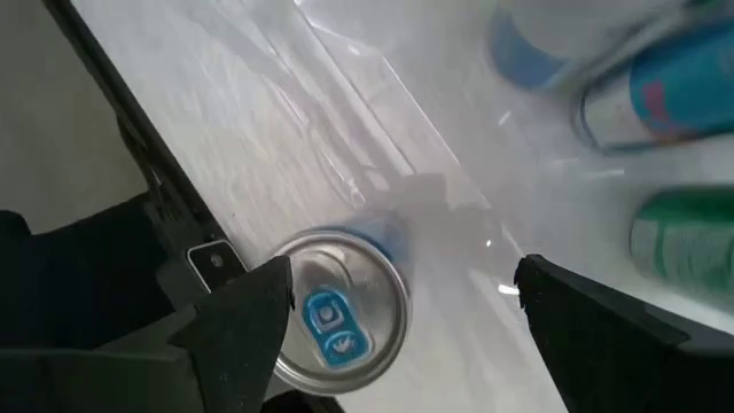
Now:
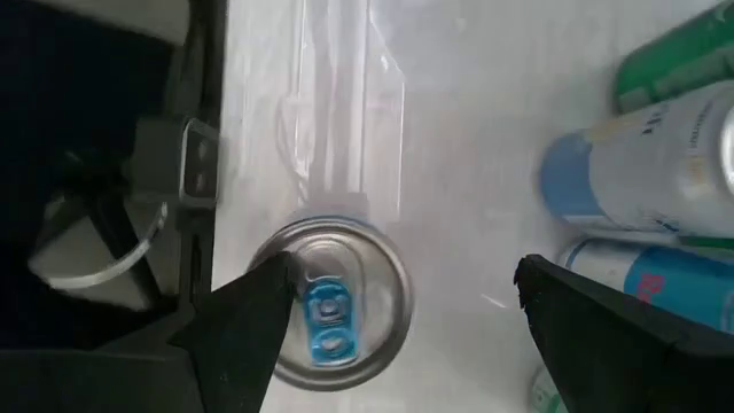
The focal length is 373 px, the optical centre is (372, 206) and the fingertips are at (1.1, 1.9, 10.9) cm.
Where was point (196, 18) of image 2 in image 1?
[146, 161]
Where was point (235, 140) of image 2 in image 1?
[238, 230]
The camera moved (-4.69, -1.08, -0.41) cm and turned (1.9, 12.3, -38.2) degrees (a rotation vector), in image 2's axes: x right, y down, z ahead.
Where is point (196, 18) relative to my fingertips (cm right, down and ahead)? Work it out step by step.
Same point in image 1: (146, 161)
Lens distortion: small
Corrected for the turn = (146, 161) rotated by (-1.9, -12.3, 38.2) degrees = (117, -10)
Disparity in x = 117 - 196 = -79 px
Pixels from centre = 117 - 372 = -255 px
Depth = (focal length · move right - pixels from centre · move ahead) / disparity = (373 · (-4.69) - (-255) · (-0.41)) / (-79) = (-1749.37 - 104.55) / (-79) = -1853.92 / (-79) = 23.5 cm
Right of the camera ≈ -11.2 cm
Down from the camera ≈ -12.0 cm
From the fingertips = (right, down, depth) - fingertips = (-11.2, -12.0, 23.5) - (1.1, 1.9, 10.9) = (-12.3, -13.9, 12.6) cm
Between the fingers? no
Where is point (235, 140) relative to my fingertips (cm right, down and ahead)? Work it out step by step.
Same point in image 1: (238, 230)
Lens distortion: small
Corrected for the turn = (238, 230) rotated by (-1.9, -12.3, 38.2) degrees = (157, 120)
Disparity in x = 157 - 235 = -78 px
Pixels from centre = 157 - 372 = -215 px
Depth = (focal length · move right - pixels from centre · move ahead) / disparity = (373 · (-4.69) - (-215) · (-0.41)) / (-78) = (-1749.37 - 88.15) / (-78) = -1837.52 / (-78) = 23.6 cm
Right of the camera = (x - centre x) · depth / focal length = (235 - 372) · 23.6 / 373 = -8.7 cm
Down from the camera = (y - centre y) · depth / focal length = (140 - 206) · 23.6 / 373 = -4.2 cm
From the fingertips = (right, down, depth) - fingertips = (-8.7, -4.2, 23.6) - (1.1, 1.9, 10.9) = (-9.8, -6.1, 12.7) cm
Between the fingers? no
